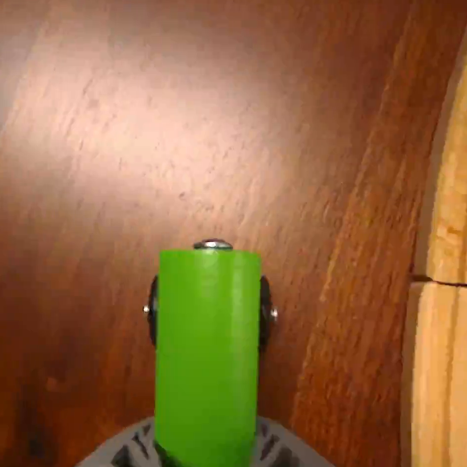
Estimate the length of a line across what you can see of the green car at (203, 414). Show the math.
Physical size ≈ 2.3 cm
Opposite edges: (154, 407), (256, 422)
Size in the image = √((256 - 154)² + (422 - 407)²) = 103 px
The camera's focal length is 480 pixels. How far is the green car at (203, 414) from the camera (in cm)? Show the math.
Distance = focal length · physical size / size in the image = 480 · 2.3 / 103 = 10.7 cm
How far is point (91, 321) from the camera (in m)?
0.135
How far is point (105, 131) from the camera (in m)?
0.133
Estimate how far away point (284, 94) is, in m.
0.131
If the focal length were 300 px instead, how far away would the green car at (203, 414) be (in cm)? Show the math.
Distance = focal length · physical size / size in the image = 300 · 2.3 / 103 = 6.7 cm
